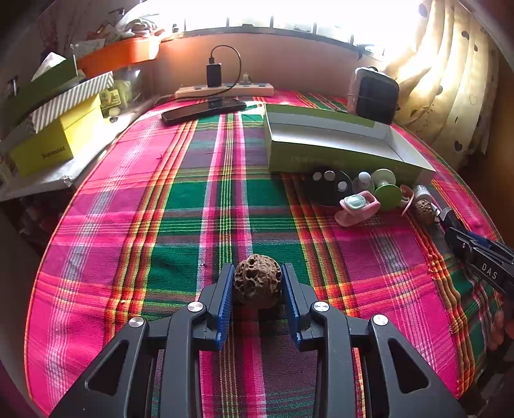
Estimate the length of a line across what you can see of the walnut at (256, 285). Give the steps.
Physical size ~ 3.1 cm
Edge pixels: (255, 308), (259, 254)
Size in the image = sqrt((259 - 255)**2 + (308 - 254)**2) = 54 px
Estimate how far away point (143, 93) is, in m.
0.440
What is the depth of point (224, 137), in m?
0.258
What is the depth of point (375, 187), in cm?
17.6
